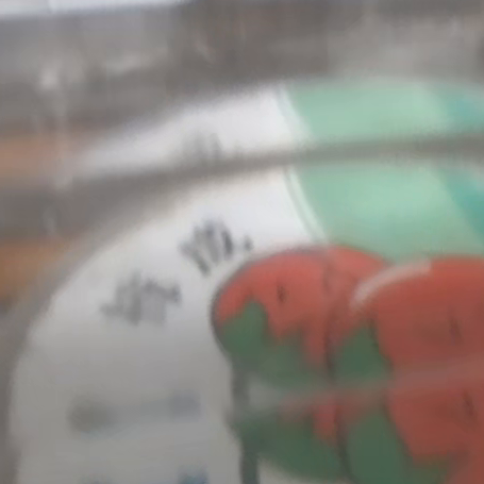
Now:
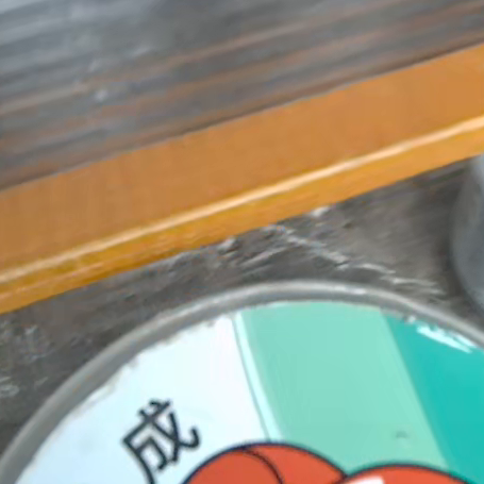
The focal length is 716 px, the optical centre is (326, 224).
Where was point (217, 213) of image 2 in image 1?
moved
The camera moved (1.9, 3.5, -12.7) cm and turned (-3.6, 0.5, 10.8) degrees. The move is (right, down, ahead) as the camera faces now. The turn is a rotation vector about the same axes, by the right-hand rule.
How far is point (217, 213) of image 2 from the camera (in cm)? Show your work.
Match in image 1: it moved, so can't triangulate
Depth by eye ≈ 12.9 cm
